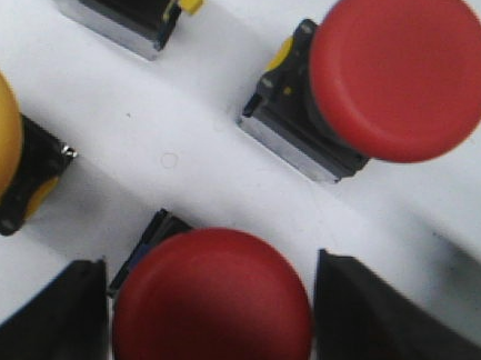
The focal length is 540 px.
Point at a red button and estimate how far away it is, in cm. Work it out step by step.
Location: (211, 329)
Edges: (112, 331), (311, 331)
Apparent size = 311 - 112 = 199 px
Actual size ≈ 3.8 cm
Depth = focal length * actual size / apparent size = 540 * 3.8 / 199 = 10.3 cm
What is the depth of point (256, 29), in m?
0.18
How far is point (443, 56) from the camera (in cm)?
11.1
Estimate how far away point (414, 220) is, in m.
0.19
